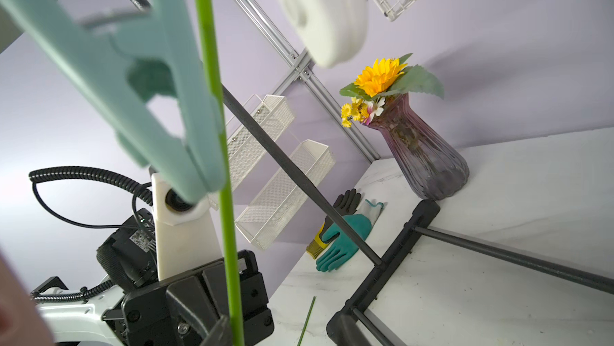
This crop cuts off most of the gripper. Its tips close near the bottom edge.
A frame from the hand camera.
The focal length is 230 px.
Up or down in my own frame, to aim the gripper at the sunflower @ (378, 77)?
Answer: Up.
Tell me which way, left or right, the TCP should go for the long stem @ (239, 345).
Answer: Left.
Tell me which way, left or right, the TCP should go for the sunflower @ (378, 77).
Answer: Right.
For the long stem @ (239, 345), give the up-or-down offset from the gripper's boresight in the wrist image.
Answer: 1.7 centimeters down.
